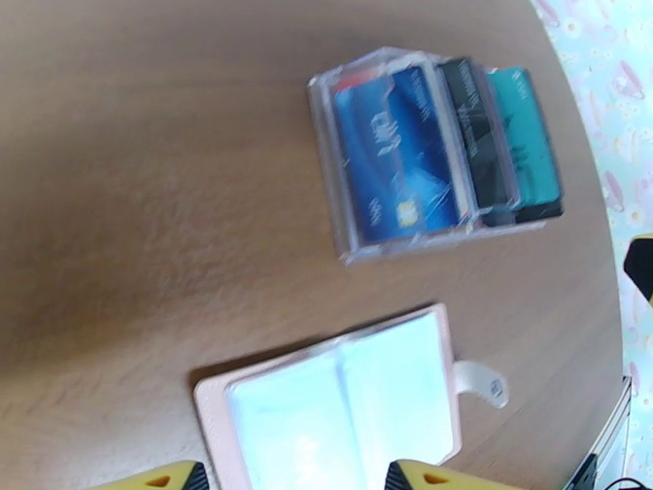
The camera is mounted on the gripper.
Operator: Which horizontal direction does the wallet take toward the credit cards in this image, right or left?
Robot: right
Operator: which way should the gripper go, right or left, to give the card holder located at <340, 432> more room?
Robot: left
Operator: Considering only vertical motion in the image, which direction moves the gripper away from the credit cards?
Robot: down
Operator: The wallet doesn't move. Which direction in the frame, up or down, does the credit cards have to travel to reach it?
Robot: down
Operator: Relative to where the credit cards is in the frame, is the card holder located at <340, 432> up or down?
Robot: down
